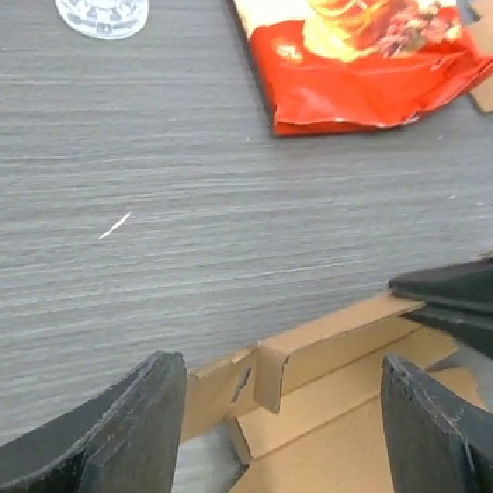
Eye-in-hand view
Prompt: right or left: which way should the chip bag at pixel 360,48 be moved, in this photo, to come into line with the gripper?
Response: left

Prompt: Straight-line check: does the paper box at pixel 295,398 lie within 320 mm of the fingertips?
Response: Yep

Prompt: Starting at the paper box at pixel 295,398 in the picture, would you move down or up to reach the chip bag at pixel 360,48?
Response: up

